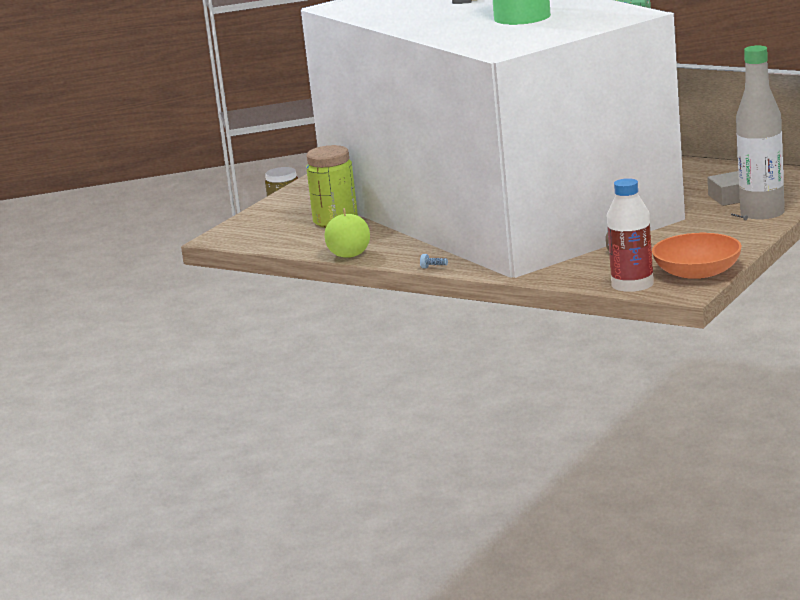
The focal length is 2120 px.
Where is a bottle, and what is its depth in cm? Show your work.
Pixel: (629, 239)
Edge pixels: (625, 179), (633, 290)
Size in pixels = sqrt((633 - 625)^2 + (290 - 179)^2) = 111 px
Actual size: about 14.2 cm
Depth = focal length * actual size / size in pixels = 2120 * 14.2 / 111 = 271.2 cm
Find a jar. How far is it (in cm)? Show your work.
Pixel: (330, 183)
Edge pixels: (326, 146), (335, 216)
Size in pixels = sqrt((335 - 326)^2 + (216 - 146)^2) = 71 px
Actual size: about 10.0 cm
Depth = focal length * actual size / size in pixels = 2120 * 10.0 / 71 = 298.6 cm
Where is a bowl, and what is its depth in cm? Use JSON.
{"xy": [696, 254], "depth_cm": 275.2}
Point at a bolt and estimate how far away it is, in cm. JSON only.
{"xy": [431, 261], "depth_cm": 282.1}
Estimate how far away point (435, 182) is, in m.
2.86
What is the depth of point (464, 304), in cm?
442.4
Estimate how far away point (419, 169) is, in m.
2.88
